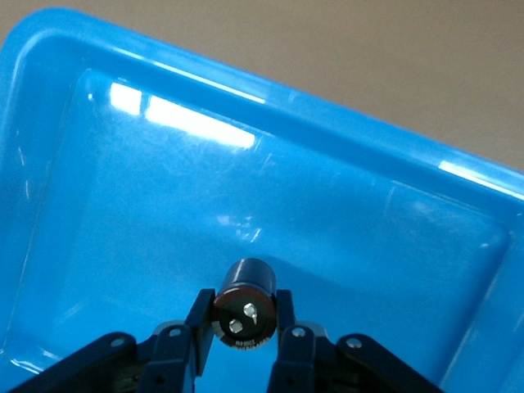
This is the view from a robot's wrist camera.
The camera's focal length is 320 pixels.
1. How wide is the capacitor from the gripper's point of view in millimetres? Answer in JSON.
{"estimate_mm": 29}
2. How far apart, point to point, are the blue tray located at x=160, y=164 and the capacitor located at x=244, y=310 in millimetres? Answer in JSON.
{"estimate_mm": 105}
3. the capacitor or the blue tray nearer to camera
Answer in JSON.
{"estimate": "capacitor"}
